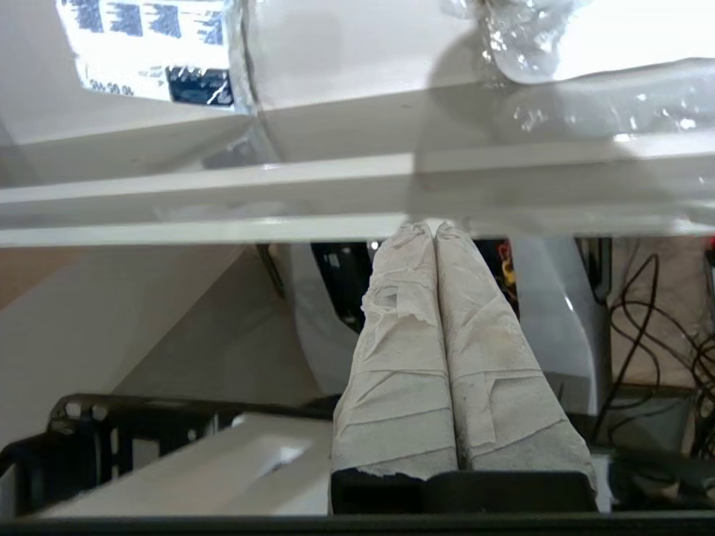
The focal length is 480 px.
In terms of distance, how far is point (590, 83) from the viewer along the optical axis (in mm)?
365

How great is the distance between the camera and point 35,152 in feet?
2.038

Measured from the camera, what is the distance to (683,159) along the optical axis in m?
0.264

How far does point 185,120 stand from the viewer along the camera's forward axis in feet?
1.828

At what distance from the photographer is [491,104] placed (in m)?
0.380

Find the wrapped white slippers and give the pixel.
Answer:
(656,30)

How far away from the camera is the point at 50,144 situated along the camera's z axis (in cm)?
64.0

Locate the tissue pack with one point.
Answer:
(150, 48)

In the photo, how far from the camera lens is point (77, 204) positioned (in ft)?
1.403

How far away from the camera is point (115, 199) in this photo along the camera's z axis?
0.411 metres
